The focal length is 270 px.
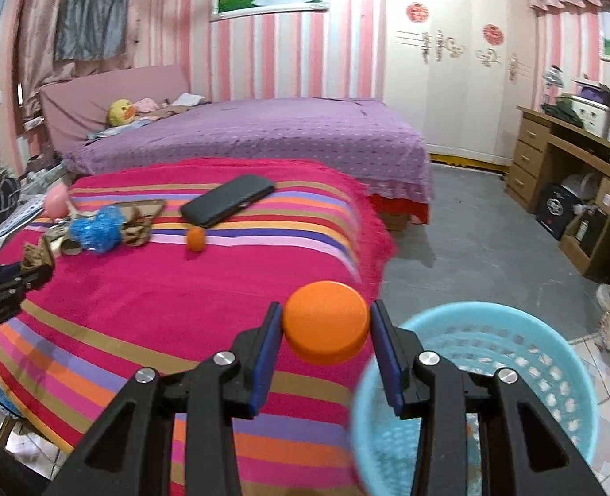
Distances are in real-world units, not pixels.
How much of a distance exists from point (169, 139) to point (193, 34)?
2365 millimetres

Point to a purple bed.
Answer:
(257, 131)

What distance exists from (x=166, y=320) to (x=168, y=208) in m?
0.253

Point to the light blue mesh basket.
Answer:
[558, 384]

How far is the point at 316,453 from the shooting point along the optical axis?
152mm

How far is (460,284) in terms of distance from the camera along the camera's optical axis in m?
0.973

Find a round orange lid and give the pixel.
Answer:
(326, 322)

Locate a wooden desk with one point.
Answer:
(558, 158)

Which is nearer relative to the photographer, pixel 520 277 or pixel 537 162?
pixel 520 277

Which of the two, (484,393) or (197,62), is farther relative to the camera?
(197,62)

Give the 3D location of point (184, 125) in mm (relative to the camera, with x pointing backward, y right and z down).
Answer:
(-1380, -724, -709)

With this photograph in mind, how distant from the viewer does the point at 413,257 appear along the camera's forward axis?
1.131 metres

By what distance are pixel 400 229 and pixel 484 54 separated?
6.625 ft

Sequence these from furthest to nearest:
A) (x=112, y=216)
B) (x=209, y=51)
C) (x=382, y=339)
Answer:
(x=209, y=51) > (x=112, y=216) > (x=382, y=339)

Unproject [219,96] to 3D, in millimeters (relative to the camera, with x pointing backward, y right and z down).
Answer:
(-2724, -1033, -1746)

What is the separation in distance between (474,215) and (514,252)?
1.305 feet

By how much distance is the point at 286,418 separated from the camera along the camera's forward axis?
0.168 meters

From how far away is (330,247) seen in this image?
1.119 feet

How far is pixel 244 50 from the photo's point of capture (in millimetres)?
2384

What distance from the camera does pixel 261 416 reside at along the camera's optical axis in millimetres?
167

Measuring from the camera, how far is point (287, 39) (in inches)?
89.69
